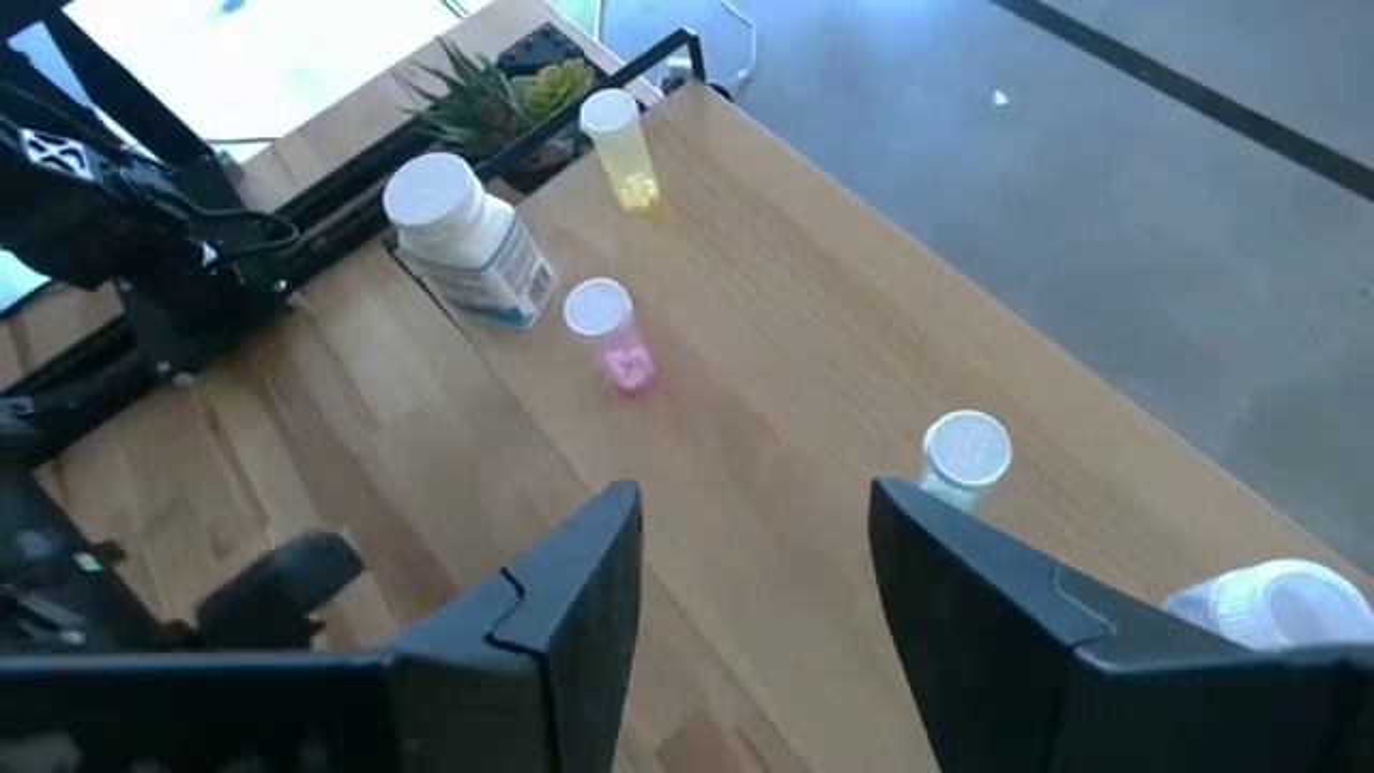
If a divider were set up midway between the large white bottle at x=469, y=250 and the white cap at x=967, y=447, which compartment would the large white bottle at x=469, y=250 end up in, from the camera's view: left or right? left
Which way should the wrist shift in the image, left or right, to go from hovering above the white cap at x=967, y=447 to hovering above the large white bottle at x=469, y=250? left
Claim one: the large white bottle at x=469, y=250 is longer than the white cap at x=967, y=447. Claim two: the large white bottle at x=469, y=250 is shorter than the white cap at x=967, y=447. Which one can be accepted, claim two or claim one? claim one
